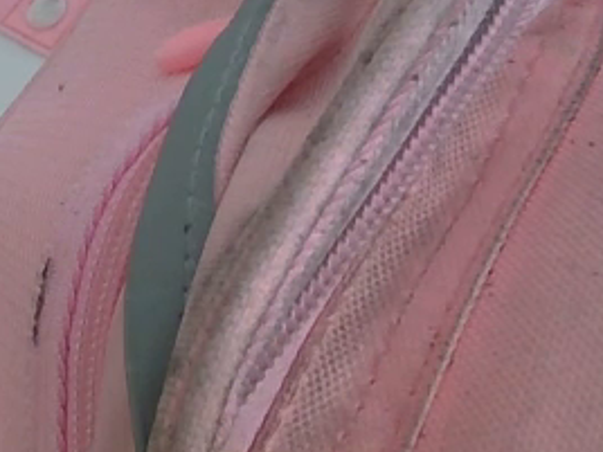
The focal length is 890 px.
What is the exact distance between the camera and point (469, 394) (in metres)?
0.12

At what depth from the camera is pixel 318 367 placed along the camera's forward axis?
10.9cm

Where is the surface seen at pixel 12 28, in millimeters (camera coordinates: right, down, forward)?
(-99, -68, 289)

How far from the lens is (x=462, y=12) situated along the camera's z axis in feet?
0.38

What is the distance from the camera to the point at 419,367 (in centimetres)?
12.1

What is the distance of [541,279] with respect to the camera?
5.09 inches

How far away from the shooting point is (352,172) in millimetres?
104

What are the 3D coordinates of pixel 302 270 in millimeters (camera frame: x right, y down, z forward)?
(0, 5, 100)

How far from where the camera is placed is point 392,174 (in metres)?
0.11

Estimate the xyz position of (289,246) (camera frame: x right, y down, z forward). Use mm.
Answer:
(-2, 2, 99)

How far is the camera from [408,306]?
4.82 inches

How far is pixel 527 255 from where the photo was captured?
0.13 metres
